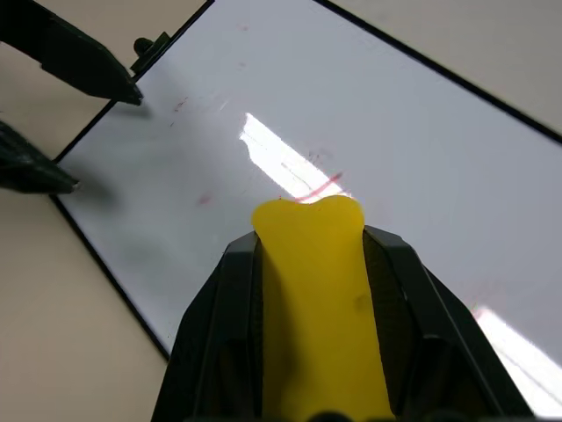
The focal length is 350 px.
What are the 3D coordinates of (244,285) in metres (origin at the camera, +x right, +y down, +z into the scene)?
(-0.007, 0.015, 0.072)

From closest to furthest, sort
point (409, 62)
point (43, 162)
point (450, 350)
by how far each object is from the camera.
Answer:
point (450, 350) < point (43, 162) < point (409, 62)

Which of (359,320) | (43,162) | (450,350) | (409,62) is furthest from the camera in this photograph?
(409,62)

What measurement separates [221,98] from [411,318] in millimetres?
159

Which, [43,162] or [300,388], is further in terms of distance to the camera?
[43,162]

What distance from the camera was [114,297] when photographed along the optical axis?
16.9cm

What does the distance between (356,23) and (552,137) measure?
10.9cm

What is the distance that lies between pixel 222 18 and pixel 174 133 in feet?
0.246

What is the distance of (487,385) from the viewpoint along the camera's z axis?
55 mm

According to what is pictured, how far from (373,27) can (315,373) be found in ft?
0.561

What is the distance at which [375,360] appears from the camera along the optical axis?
0.083m

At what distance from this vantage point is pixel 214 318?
65 mm

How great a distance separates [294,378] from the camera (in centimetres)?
8.4

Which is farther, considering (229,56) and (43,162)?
(229,56)

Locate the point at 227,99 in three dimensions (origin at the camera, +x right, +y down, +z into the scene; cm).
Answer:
(-2.6, -6.0, 18.8)

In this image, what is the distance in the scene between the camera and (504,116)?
0.511 ft

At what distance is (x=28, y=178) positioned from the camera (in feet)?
0.391

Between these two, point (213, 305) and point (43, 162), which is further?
point (43, 162)

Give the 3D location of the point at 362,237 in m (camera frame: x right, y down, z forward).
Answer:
(0.024, 0.008, 0.097)

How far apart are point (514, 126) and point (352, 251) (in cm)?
11.5

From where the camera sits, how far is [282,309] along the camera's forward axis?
91 mm

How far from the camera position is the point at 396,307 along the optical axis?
70mm

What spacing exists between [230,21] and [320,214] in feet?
0.508
